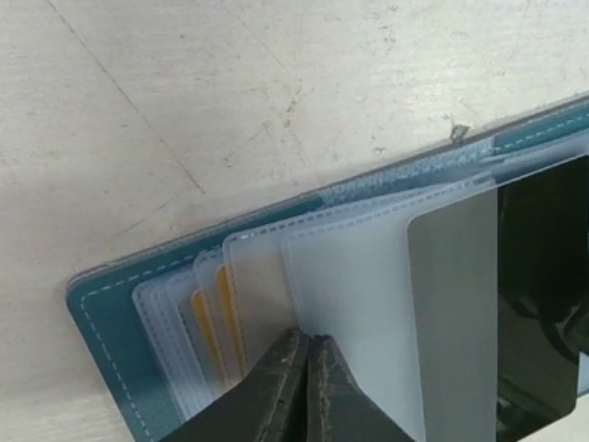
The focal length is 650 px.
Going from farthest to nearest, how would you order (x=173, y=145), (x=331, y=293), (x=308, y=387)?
(x=331, y=293), (x=173, y=145), (x=308, y=387)

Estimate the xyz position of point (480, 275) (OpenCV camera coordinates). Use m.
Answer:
(0.047, 0.014, 0.162)

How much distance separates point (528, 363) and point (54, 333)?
124 millimetres

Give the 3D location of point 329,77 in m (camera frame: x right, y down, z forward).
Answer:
(0.008, -0.029, 0.136)

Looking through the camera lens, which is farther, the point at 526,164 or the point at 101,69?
the point at 526,164

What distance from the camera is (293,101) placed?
135 mm

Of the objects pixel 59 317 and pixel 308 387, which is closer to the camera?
pixel 308 387

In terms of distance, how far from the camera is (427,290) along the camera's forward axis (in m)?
0.16

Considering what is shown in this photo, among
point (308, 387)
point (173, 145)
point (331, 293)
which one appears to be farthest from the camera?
point (331, 293)

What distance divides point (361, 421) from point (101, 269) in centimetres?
7.1

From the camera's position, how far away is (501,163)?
15.4 centimetres

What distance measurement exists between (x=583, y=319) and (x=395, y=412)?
0.179ft

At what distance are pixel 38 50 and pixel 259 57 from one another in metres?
0.04

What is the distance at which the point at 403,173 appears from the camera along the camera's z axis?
148 millimetres

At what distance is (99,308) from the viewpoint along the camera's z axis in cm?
13.8

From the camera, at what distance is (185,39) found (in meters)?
0.12

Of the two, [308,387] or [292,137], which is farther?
[292,137]

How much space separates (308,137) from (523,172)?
0.06 m

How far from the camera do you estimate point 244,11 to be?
0.12 m

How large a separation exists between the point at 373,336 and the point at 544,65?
0.250 feet

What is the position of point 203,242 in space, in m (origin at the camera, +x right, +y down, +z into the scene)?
(-0.019, 0.005, 0.141)

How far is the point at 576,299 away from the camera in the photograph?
0.17 m

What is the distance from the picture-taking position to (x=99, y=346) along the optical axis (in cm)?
14.2
